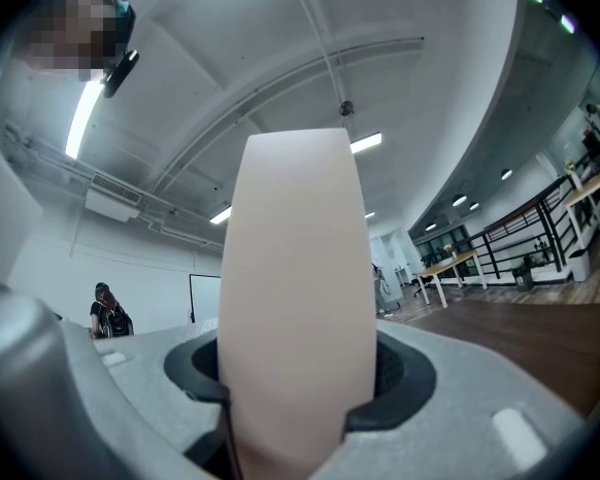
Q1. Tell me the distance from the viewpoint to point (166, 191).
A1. 2696 mm

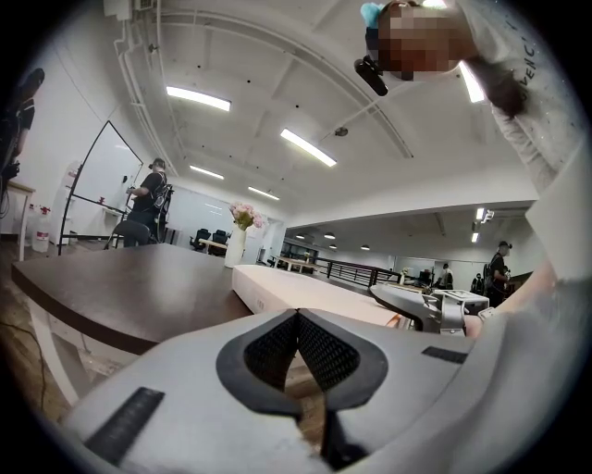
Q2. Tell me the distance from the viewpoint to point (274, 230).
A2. 6406 mm

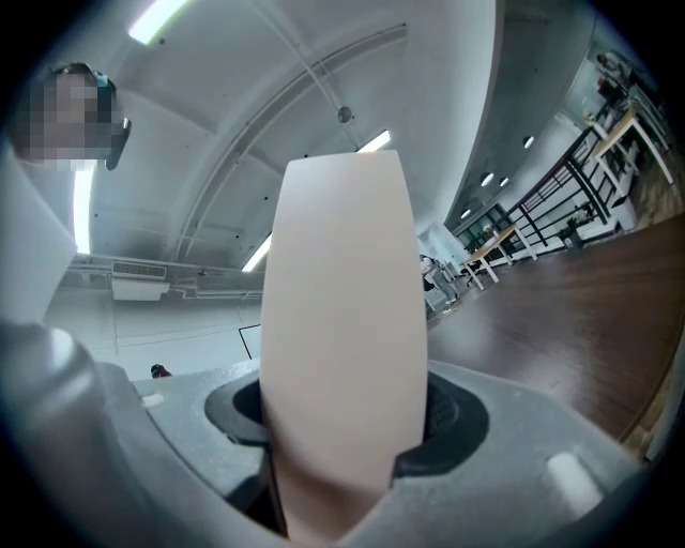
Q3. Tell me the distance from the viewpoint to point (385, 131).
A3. 1800 mm

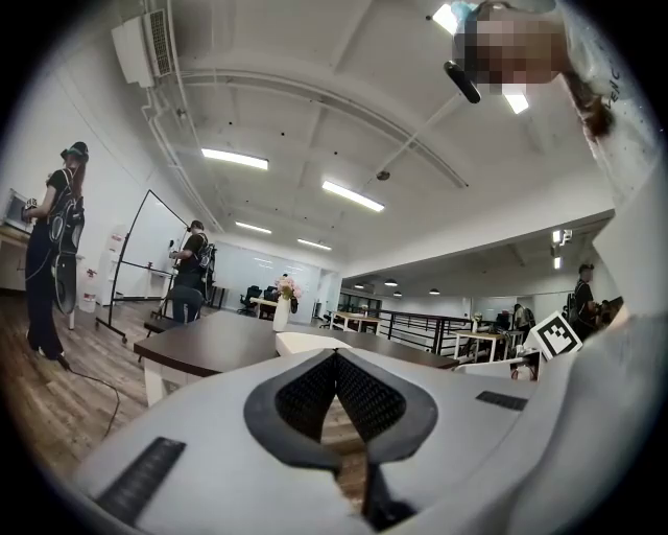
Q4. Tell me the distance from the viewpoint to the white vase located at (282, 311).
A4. 831 mm

